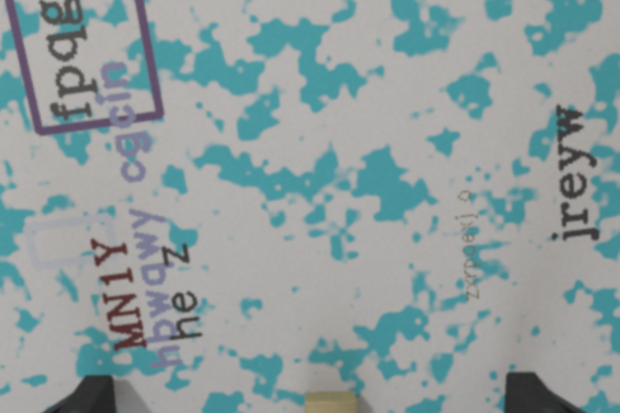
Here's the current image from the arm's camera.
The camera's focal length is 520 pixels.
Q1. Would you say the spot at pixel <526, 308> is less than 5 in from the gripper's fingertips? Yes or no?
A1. Yes.

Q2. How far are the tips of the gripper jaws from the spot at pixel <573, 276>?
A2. My estimate: 70 mm.

